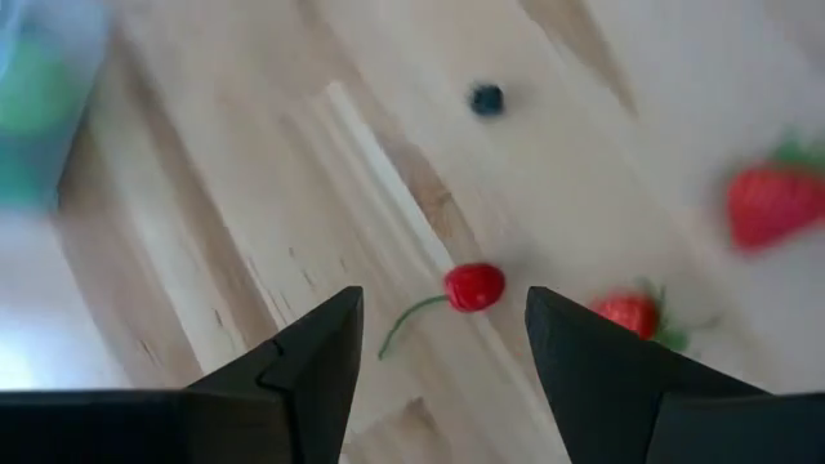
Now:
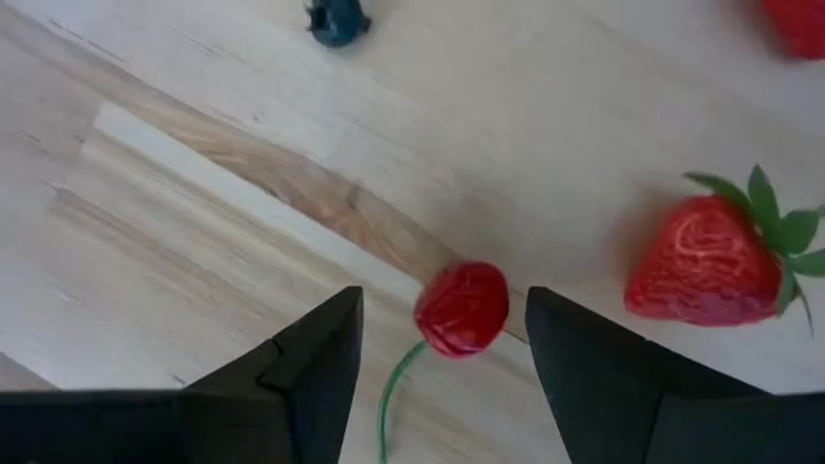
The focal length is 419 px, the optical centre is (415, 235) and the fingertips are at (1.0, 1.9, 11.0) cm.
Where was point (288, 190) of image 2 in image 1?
[409, 176]
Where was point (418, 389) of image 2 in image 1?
[423, 325]
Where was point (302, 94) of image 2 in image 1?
[447, 130]
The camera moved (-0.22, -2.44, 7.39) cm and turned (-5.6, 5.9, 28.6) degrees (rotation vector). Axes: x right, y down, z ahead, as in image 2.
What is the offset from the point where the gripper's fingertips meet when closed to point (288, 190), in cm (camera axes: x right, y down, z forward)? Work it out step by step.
Match in image 1: (409, 176)
Lens distortion: small
Corrected for the turn = (409, 176) rotated by (5.6, -5.9, -28.6) degrees = (328, 156)
Shift in x = 328 - 288 = 40 px
Pixels from centre = 328 - 415 = -87 px
Depth = (focal length × move right - pixels from centre × move ahead) / shift = (419 × (-0.22) - (-87) × 7.39) / 40 = (-92.18 - (-642.93)) / 40 = 550.75 / 40 = 13.8 cm
Right of the camera = (x - centre x) × depth / focal length = (288 - 415) × 13.8 / 419 = -4.2 cm
Down from the camera = (y - centre y) × depth / focal length = (190 - 235) × 13.8 / 419 = -1.5 cm
From the fingertips = (right, down, depth) - fingertips = (-4.2, -1.5, 13.8) - (1.0, 1.9, 11.0) = (-5.2, -3.4, 2.8) cm
Between the fingers? no
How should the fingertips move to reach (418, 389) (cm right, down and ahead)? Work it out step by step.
Match in image 1: (423, 325)
Lens distortion: small
Corrected for the turn = (423, 325) rotated by (5.6, -5.9, -28.6) degrees = (413, 280)
Shift in y = 280 - 389 = -109 px
Pixels from centre = 280 - 235 = 45 px
Depth = (focal length × move down - pixels from centre × move ahead) / shift = (419 × (-2.44) - 45 × 7.39) / (-109) = (-1022.36 - 332.55) / (-109) = -1354.91 / (-109) = 12.4 cm
Right of the camera = (x - centre x) × depth / focal length = (418 - 415) × 12.4 / 419 = 0.1 cm
Down from the camera = (y - centre y) × depth / focal length = (389 - 235) × 12.4 / 419 = 4.6 cm
From the fingertips = (right, down, depth) - fingertips = (0.1, 4.6, 12.4) - (1.0, 1.9, 11.0) = (-0.9, 2.7, 1.4) cm
Between the fingers? no
